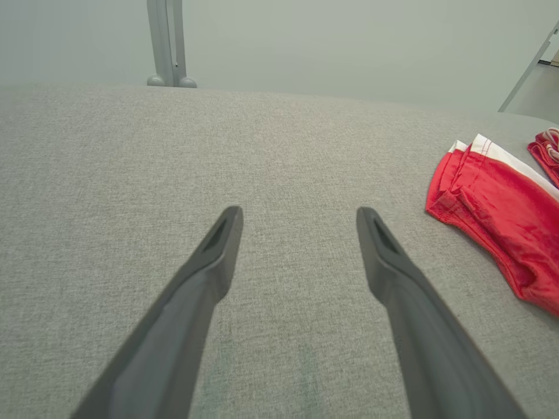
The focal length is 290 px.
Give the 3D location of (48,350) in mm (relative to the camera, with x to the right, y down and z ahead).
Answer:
(-117, 72, 145)

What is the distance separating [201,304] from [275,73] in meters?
0.685

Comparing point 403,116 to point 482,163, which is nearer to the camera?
point 482,163

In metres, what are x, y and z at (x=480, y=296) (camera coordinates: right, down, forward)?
(0.145, 0.063, 0.198)

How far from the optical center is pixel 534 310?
0.650 ft

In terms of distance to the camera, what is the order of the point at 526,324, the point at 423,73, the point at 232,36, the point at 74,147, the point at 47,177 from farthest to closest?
the point at 423,73 > the point at 232,36 > the point at 74,147 > the point at 47,177 > the point at 526,324

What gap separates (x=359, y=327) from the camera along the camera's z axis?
17.2cm

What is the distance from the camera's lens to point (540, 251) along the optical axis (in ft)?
0.642

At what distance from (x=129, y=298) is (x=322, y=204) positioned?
148 mm

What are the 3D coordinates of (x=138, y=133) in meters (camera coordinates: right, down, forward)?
(-0.132, -0.072, 0.268)

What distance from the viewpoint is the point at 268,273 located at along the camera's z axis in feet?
0.607

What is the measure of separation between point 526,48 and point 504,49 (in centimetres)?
7.0

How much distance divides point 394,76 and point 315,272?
699 millimetres

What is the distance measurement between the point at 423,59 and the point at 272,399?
80.8 cm

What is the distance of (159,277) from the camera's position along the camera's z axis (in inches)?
6.87

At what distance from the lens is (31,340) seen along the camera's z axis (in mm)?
147

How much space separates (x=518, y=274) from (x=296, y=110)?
27.5 cm

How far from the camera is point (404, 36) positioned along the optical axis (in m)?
0.640

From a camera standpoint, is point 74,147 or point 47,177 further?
point 74,147

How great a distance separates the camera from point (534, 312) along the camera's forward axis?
0.197 m

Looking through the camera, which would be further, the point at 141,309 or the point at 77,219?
the point at 77,219

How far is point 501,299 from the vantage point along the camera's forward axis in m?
0.199

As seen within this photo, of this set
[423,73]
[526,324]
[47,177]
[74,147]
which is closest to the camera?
[526,324]
